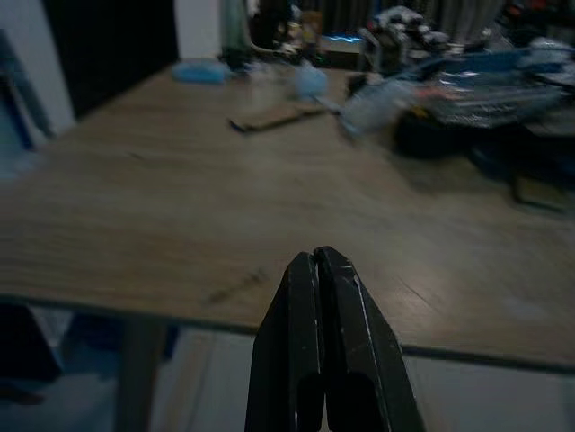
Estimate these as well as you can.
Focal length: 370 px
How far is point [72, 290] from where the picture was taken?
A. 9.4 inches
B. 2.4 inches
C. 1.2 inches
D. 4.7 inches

A

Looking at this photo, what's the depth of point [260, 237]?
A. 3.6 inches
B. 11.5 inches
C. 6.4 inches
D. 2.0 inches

B

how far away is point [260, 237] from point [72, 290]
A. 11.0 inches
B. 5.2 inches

B

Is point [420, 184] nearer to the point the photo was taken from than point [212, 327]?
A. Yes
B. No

B

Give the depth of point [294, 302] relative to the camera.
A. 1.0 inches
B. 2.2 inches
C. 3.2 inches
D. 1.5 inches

C

